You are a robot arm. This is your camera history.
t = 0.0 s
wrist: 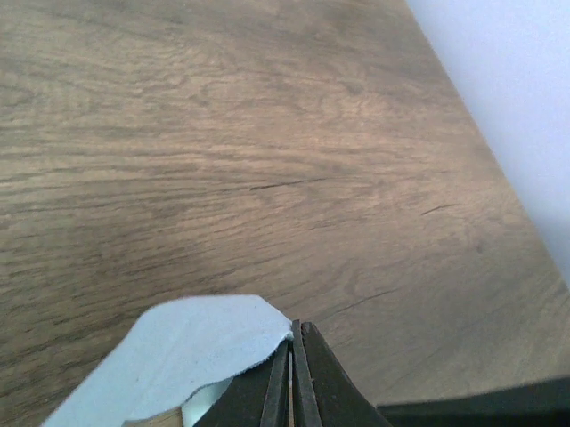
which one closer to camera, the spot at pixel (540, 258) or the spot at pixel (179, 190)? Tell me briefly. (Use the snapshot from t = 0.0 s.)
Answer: The spot at pixel (179, 190) is nearer the lens.
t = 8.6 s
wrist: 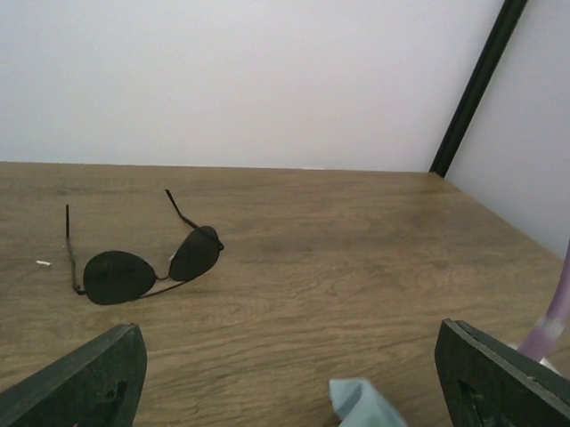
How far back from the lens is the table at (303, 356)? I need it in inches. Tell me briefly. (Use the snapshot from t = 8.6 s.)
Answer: It's 12.4 inches away.
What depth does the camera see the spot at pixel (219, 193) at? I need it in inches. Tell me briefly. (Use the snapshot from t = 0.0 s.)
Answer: I'd say 9.4 inches.
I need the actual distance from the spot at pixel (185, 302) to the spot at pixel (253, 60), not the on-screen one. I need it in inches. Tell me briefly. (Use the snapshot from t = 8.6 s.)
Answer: About 16.5 inches.
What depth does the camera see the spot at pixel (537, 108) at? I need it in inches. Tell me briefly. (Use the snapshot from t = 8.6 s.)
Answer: 25.5 inches from the camera.
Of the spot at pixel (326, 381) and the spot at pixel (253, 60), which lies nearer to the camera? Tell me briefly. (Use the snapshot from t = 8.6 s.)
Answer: The spot at pixel (326, 381) is closer.
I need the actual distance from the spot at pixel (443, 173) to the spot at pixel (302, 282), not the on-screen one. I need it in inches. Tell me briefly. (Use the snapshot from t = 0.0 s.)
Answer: Around 10.2 inches, point to point.
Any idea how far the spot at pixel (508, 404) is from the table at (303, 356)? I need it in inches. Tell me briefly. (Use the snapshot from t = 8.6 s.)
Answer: Estimated: 10.5 inches.
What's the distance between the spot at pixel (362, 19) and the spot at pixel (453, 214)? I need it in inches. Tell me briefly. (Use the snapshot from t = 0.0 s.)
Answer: Around 11.4 inches.
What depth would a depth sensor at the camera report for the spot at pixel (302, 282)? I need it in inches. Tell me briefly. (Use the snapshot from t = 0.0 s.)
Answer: I'd estimate 9.6 inches.
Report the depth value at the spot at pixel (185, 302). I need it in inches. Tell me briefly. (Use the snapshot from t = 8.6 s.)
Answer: I'd say 13.5 inches.
